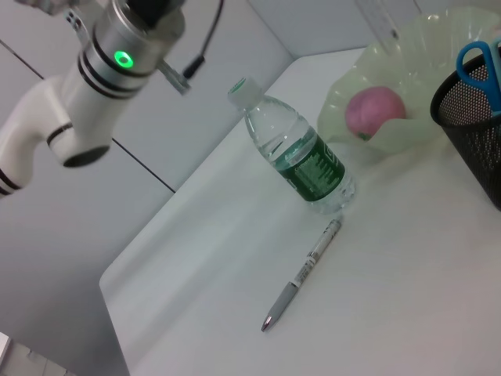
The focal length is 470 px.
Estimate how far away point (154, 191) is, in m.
0.941
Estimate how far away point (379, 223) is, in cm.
47.7
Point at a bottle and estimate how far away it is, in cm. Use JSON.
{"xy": [301, 160], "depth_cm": 49.7}
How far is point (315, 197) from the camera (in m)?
0.523
